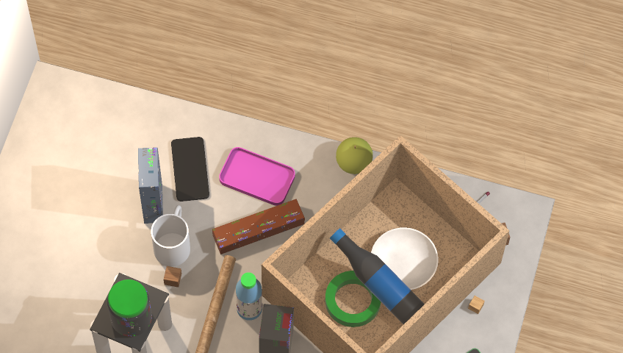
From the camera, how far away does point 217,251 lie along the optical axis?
165.92 inches

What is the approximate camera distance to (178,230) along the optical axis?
420.6cm

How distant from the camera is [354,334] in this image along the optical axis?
4.138 metres

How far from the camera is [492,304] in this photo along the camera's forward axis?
4.173 meters

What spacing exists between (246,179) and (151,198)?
0.805 ft

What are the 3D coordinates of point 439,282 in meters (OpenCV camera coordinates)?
(0.264, 0.217, 4.190)

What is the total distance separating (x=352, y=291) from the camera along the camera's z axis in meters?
4.178

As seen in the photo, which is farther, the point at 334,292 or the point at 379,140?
the point at 379,140

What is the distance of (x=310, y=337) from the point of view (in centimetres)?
412.0

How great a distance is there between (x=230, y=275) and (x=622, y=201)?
1.314 metres

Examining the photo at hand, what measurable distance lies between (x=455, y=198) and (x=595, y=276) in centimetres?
98.2

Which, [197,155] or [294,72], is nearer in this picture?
[197,155]

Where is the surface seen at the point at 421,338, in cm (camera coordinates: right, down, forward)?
(22.3, 32.8, 412.1)

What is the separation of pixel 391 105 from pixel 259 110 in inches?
13.19

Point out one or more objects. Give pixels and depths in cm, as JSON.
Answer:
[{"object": "phone", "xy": [189, 169], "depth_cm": 428.2}, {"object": "jar", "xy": [129, 308], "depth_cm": 387.6}]

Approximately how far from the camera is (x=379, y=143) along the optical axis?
16.847 ft

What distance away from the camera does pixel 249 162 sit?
14.097ft

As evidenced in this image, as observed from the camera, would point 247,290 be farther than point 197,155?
No
